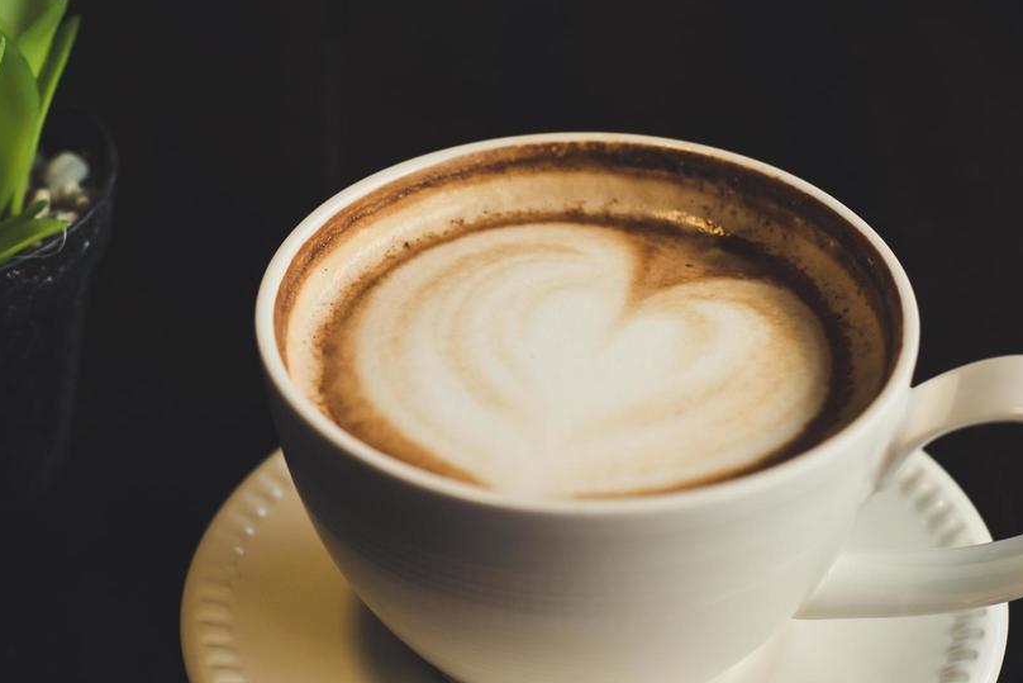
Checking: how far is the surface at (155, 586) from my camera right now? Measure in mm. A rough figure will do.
534 mm
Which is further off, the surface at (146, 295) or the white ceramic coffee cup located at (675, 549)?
the surface at (146, 295)
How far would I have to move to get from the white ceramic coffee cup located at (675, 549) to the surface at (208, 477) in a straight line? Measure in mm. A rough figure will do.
151 mm
